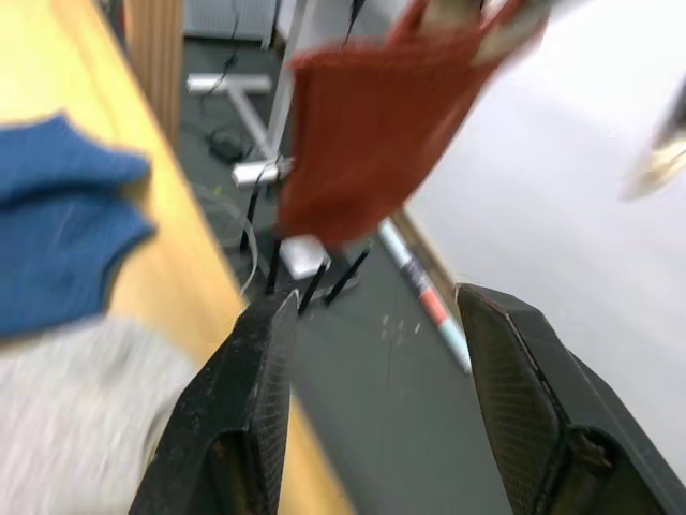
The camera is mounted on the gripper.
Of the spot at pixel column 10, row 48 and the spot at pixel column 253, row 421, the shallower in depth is the spot at pixel column 253, row 421.
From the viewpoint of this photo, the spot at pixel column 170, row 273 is 255 millimetres away.
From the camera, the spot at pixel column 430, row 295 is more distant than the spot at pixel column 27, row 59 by 814 millimetres.
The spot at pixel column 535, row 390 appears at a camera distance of 64 millimetres.
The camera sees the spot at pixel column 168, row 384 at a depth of 209 millimetres.
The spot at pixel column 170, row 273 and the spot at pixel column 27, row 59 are 244 millimetres apart.
